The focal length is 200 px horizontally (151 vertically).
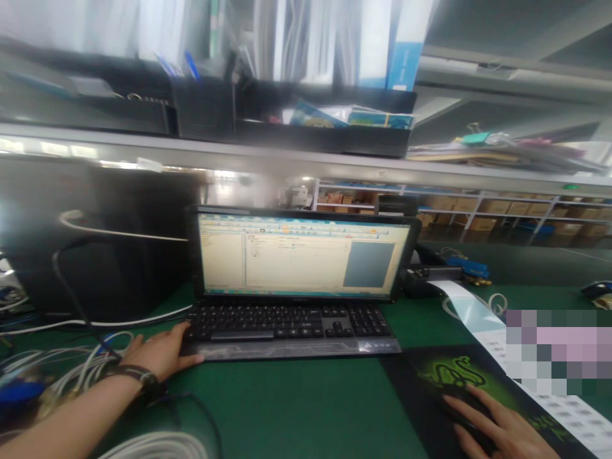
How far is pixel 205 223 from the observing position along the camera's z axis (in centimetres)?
38.9

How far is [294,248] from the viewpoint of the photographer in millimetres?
410

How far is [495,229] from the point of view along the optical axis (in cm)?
596.3

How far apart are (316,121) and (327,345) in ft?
1.68

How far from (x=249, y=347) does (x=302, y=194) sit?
874 millimetres

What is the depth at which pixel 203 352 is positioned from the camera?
1.194 feet

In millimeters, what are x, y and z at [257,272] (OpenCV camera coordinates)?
(-102, 120, 430)

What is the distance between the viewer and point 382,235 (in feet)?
1.32

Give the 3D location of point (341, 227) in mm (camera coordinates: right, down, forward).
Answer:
(71, -6, 397)

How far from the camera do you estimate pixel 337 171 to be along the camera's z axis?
1.174ft

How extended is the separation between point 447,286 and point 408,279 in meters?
0.11

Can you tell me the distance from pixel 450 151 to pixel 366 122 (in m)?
0.15

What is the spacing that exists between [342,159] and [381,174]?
79 mm

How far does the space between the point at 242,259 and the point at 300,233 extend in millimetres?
138

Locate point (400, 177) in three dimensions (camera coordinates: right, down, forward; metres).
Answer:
(0.176, -0.127, 0.365)

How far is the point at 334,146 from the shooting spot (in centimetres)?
31.6

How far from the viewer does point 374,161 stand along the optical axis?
1.095 ft

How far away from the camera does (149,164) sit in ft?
1.10
